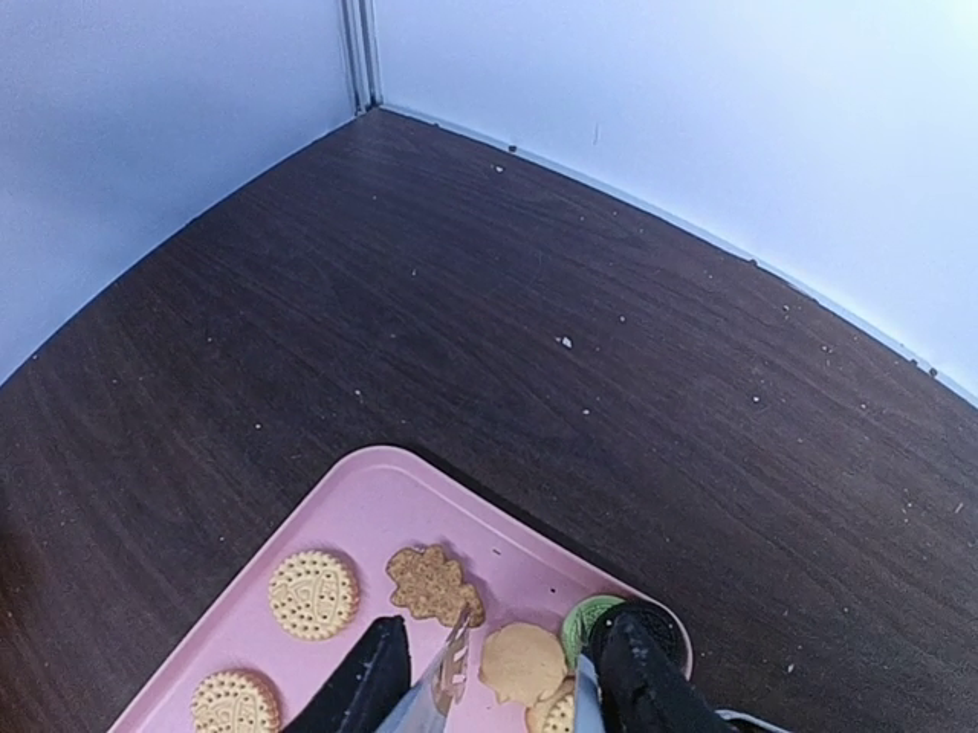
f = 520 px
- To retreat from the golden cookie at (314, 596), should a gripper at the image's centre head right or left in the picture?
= right
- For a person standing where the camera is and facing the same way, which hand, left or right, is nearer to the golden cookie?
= left
